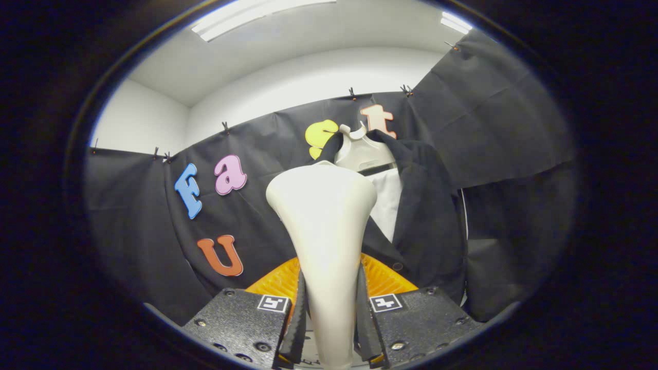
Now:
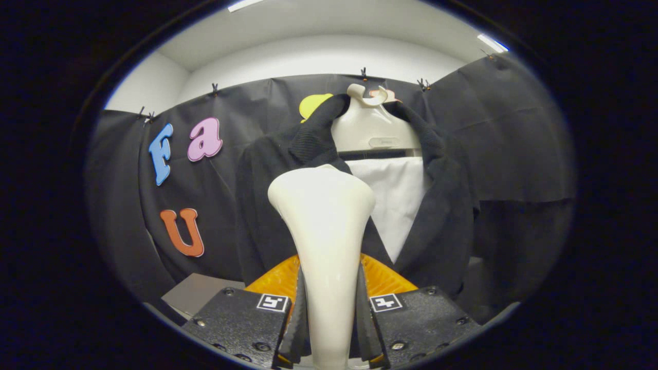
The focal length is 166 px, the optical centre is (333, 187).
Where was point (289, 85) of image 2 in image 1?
[291, 116]
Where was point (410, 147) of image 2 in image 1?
[389, 162]
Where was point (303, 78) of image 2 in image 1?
[301, 108]
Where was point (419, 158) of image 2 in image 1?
[395, 169]
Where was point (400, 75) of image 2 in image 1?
[384, 85]
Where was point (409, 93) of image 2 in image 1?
[396, 102]
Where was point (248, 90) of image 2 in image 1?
[257, 126]
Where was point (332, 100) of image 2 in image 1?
[331, 140]
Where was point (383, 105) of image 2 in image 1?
[366, 134]
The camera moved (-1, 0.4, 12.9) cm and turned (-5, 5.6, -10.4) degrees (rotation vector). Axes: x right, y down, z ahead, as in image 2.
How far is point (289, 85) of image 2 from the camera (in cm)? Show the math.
Same point in image 1: (291, 116)
Lens distortion: too large to triangulate
Depth ~ 62.2 cm
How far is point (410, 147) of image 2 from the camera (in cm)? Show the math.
Same point in image 1: (389, 162)
Lens distortion: too large to triangulate
Depth ~ 22.2 cm
